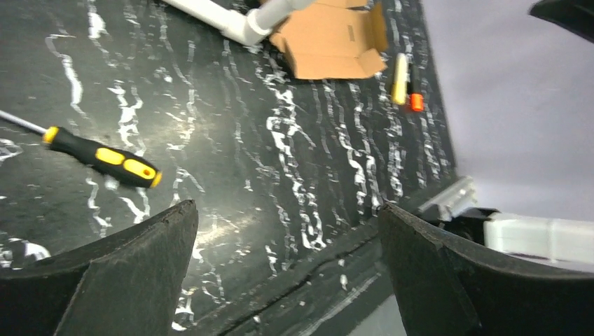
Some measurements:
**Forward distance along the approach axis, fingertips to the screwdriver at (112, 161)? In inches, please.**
Looks like 4.3 in.

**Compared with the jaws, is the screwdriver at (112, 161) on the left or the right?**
Left, as far as I can tell.

